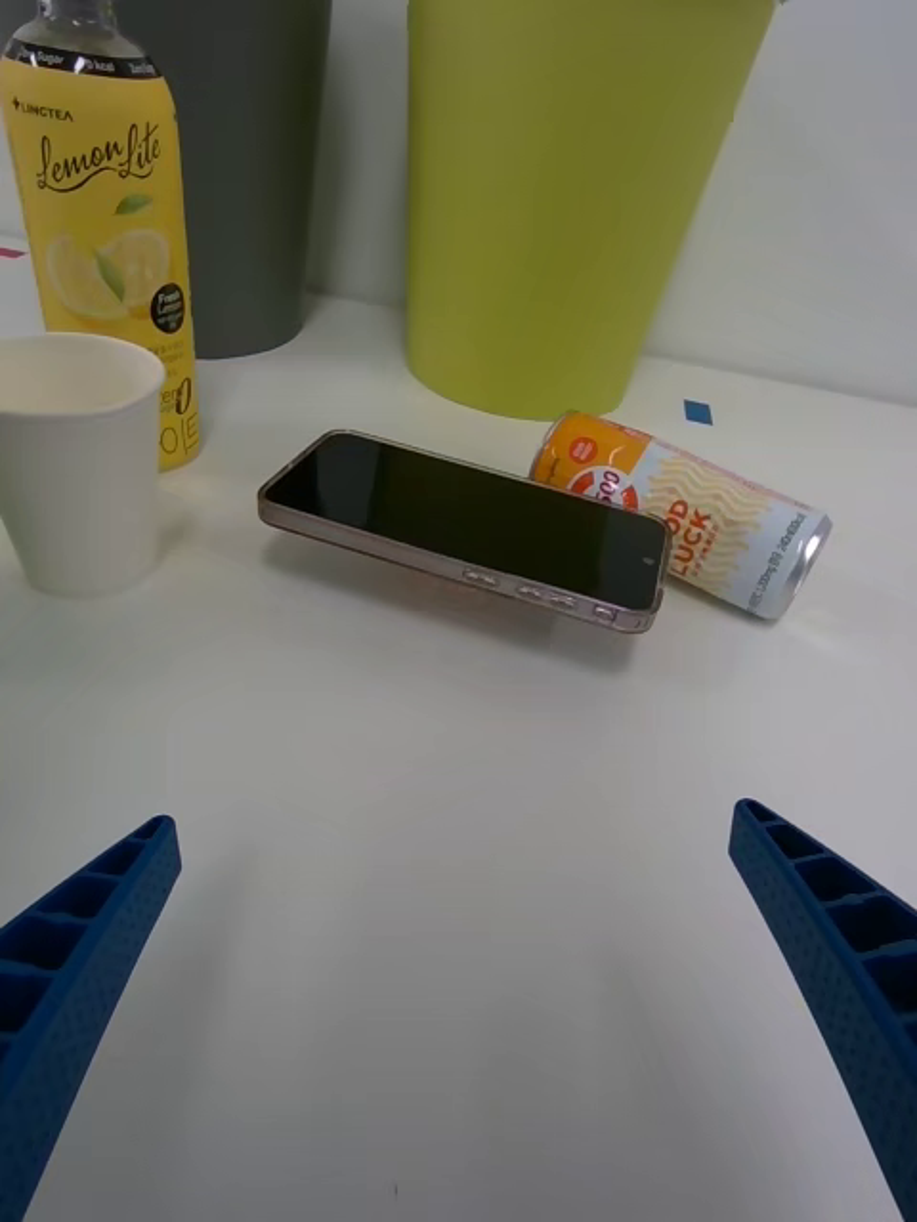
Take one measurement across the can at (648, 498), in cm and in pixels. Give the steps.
Real span ≈ 13.2 cm
Edge pixels: (540, 448), (807, 572)
Span in pixels = sqrt((807 - 540)^2 + (572 - 448)^2) = 294 px
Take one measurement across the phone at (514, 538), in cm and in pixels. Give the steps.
Real span ≈ 16.0 cm
Edge pixels: (281, 471), (662, 581)
Span in pixels = sqrt((662 - 281)^2 + (581 - 471)^2) = 397 px
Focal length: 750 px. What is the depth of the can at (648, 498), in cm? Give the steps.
Depth = focal length * real span / span in pixels = 750 * 13.2 / 294 = 33.7 cm
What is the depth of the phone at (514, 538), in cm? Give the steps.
Depth = focal length * real span / span in pixels = 750 * 16.0 / 397 = 30.2 cm
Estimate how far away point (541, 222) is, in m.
0.400
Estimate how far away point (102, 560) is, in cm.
28.4
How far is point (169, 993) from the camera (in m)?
0.185
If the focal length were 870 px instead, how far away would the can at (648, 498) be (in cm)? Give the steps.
Depth = focal length * real span / span in pixels = 870 * 13.2 / 294 = 39.1 cm
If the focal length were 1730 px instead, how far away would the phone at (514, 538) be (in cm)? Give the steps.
Depth = focal length * real span / span in pixels = 1730 * 16.0 / 397 = 69.7 cm
